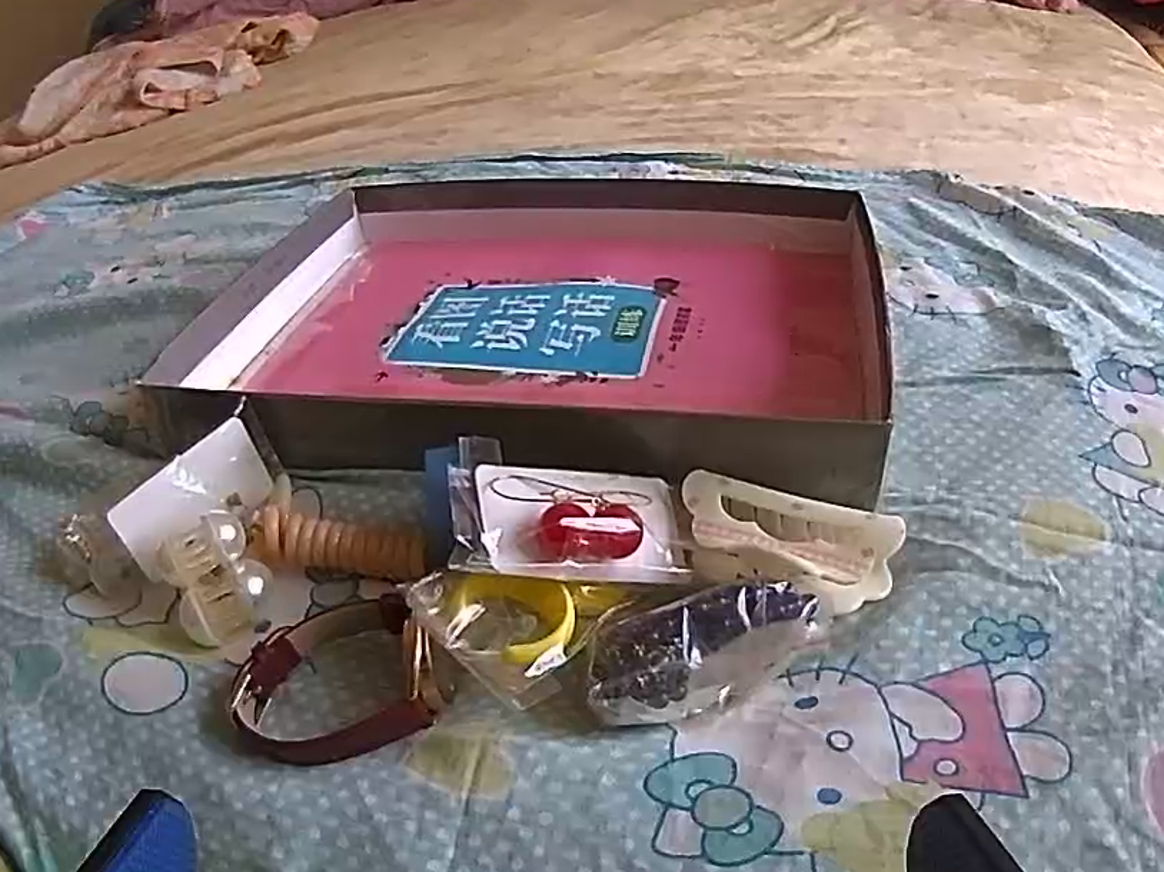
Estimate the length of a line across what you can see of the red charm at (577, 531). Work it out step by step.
True size ≈ 3.4 cm
Edges: (535, 531), (644, 531)
Apparent size = 644 - 535 = 109 px
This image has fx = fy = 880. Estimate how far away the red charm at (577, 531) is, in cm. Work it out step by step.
Depth = focal length · true size / apparent size = 880 · 3.4 / 109 = 27.4 cm
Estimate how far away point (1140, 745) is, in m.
0.21
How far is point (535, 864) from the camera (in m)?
0.23
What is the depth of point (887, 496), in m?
0.30
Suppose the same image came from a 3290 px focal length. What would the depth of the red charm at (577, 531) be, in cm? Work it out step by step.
Depth = focal length · true size / apparent size = 3290 · 3.4 / 109 = 102.6 cm
